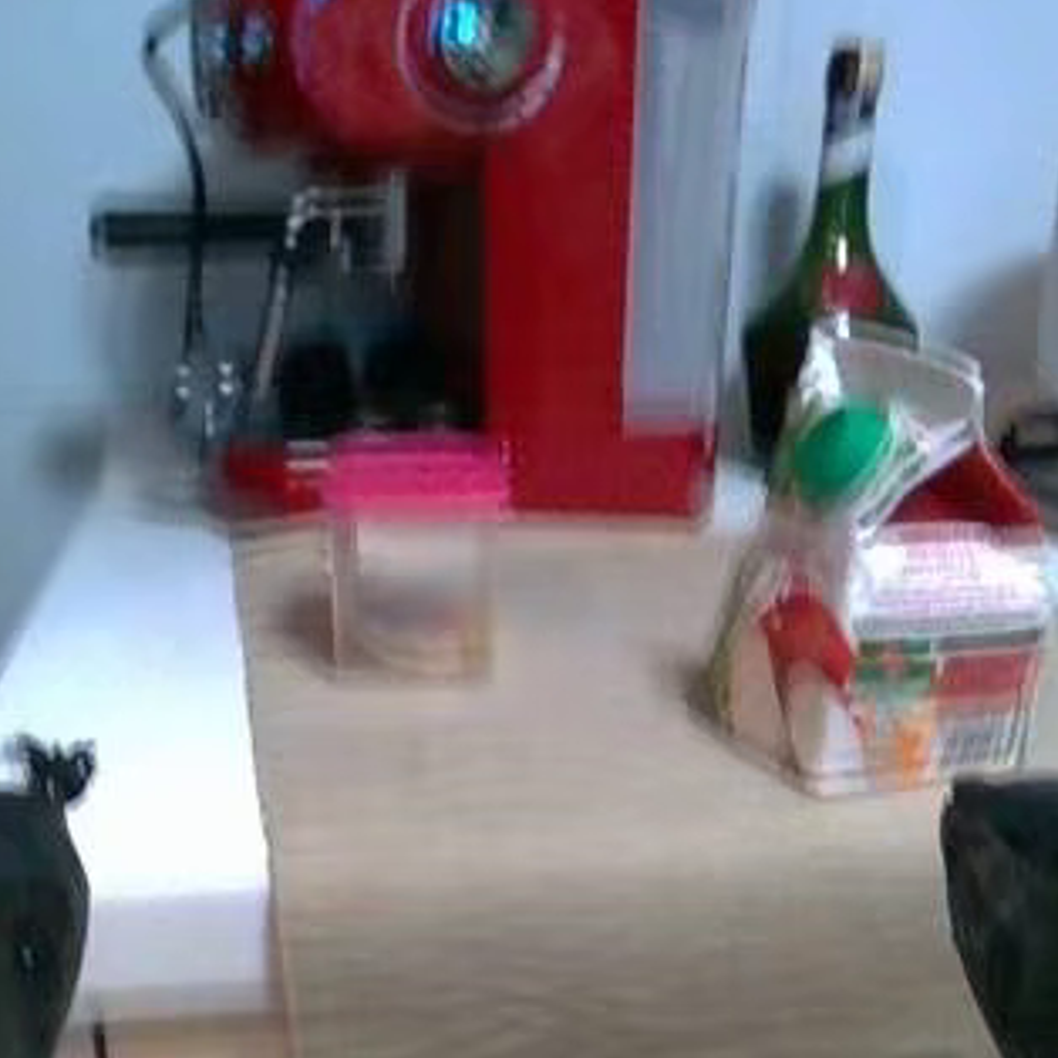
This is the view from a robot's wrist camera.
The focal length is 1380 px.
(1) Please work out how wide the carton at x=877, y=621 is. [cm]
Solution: 8 cm
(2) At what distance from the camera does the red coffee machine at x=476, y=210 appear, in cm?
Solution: 64 cm
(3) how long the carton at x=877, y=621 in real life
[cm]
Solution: 12 cm
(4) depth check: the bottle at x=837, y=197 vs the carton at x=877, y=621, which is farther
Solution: the bottle
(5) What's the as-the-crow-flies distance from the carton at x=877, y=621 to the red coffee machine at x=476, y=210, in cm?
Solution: 37 cm
